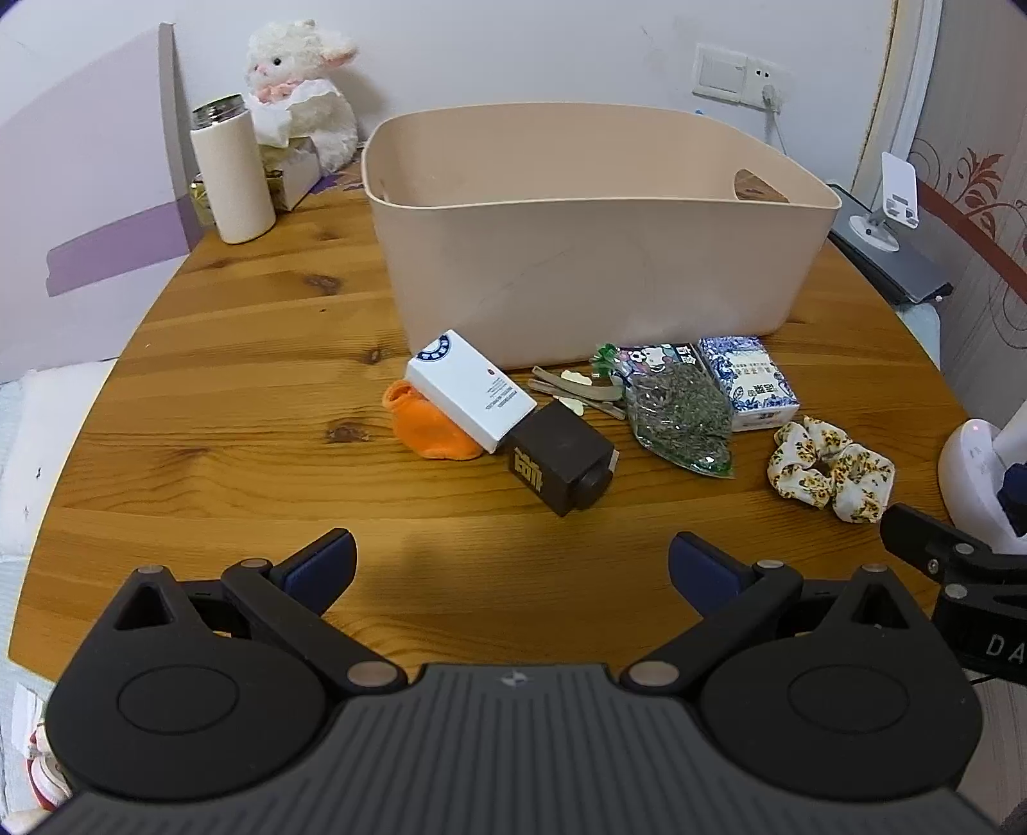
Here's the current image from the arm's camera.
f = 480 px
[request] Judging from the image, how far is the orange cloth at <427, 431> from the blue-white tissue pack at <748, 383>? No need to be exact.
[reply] 0.18 m.
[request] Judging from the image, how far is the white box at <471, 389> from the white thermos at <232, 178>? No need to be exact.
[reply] 0.36 m.
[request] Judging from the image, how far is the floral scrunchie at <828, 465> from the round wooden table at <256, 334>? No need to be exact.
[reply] 0.39 m.
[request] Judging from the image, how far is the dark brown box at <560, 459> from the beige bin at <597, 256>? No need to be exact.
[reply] 0.10 m.
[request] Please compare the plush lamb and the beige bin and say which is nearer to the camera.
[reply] The beige bin.
